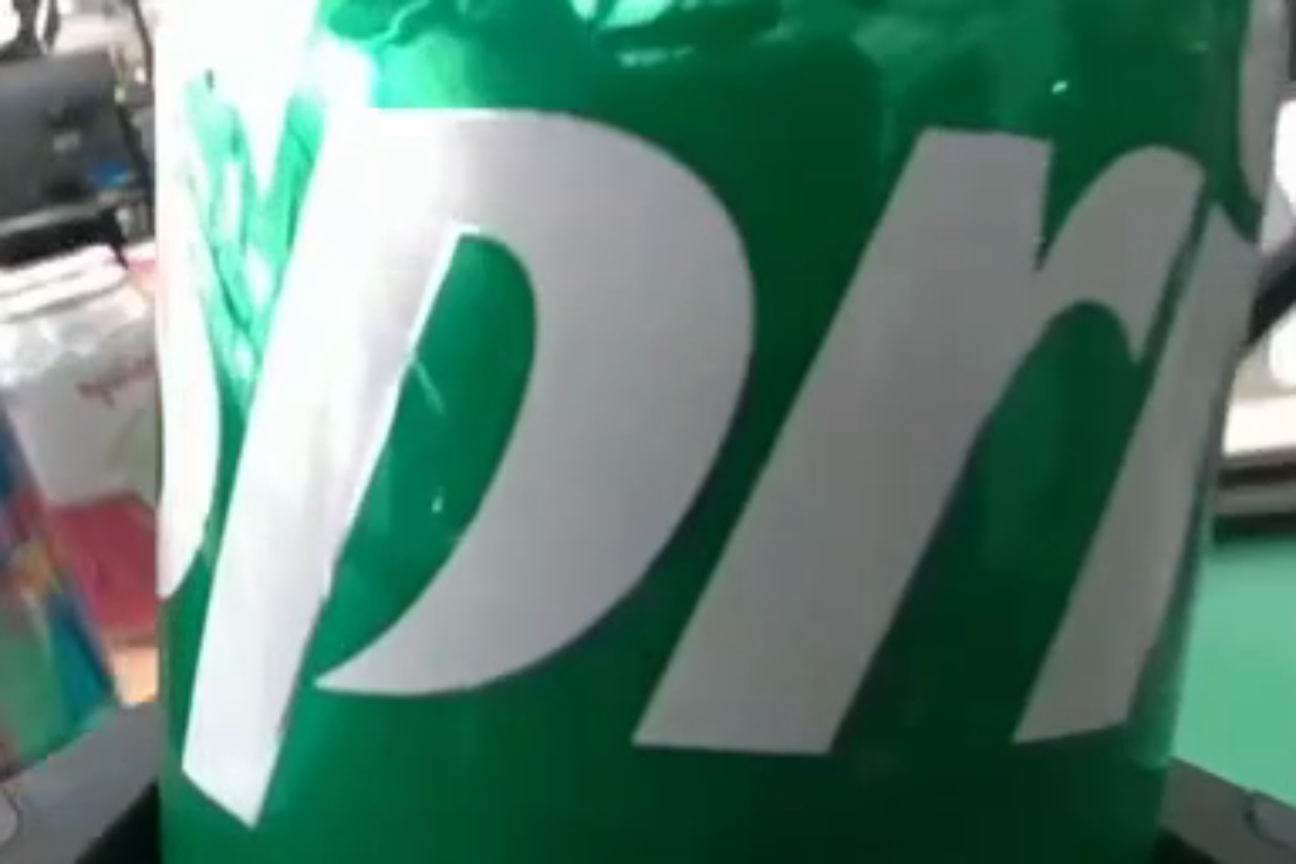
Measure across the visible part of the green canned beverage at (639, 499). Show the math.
True size ≈ 6.2 cm
Edges: (163, 499), (1206, 499)
Size in the image = 1206 - 163 = 1043 px
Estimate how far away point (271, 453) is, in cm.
6.1
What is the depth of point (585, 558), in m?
0.056
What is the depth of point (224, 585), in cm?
6.4
